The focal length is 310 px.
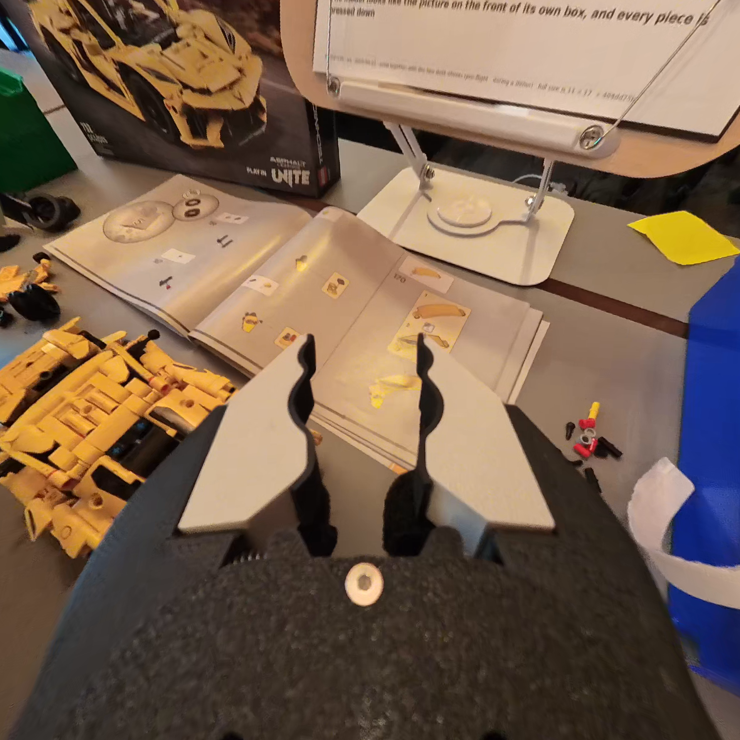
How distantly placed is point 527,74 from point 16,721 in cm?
46.3

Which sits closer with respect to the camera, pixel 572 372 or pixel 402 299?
pixel 572 372

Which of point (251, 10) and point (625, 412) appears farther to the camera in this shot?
point (251, 10)

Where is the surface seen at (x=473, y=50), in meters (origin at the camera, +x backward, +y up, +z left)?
(-0.203, 0.209, -0.068)

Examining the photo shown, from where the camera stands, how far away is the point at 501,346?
0.272 meters

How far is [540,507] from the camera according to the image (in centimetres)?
6.5

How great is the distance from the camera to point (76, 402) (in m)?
0.181

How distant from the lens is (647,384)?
0.814 ft

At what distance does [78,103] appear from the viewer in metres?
0.419

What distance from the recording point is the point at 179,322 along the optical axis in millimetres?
275

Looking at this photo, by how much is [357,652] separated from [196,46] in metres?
0.489

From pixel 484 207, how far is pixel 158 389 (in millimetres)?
373

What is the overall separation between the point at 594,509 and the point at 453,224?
351 mm

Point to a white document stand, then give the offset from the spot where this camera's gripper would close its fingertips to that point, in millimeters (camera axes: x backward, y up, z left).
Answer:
(472, 224), offset (-196, 148, -116)

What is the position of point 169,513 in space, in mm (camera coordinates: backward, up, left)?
(-64, -30, 41)

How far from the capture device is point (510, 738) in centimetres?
3.6

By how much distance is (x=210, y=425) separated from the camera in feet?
0.281

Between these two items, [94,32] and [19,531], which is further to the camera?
[94,32]

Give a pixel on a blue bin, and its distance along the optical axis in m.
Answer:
(717,400), 0.200 m
